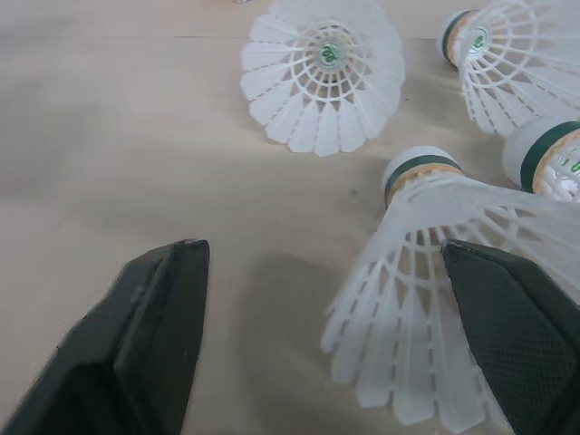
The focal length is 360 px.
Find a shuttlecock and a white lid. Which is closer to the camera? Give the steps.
Shuttlecock: pixel (323, 79), depth ≈ 16.7 cm
White lid: pixel (526, 136), depth ≈ 12.1 cm
Depths: 12.1 < 16.7
Closer: white lid
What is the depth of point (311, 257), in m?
0.116
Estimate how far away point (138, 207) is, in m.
0.136
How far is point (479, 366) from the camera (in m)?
0.080
